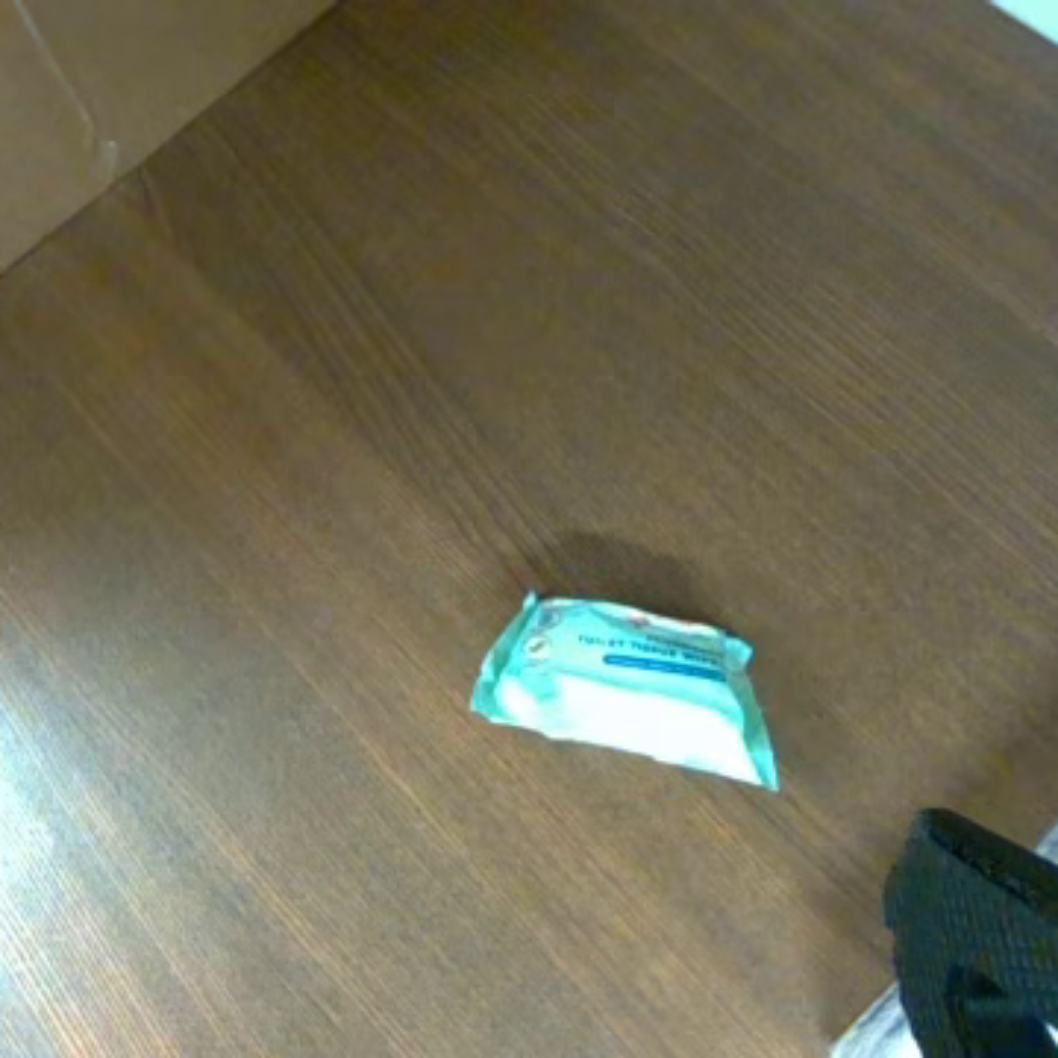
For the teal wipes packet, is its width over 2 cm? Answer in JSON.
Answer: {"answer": true}
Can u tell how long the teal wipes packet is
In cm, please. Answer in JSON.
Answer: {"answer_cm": 11.2}
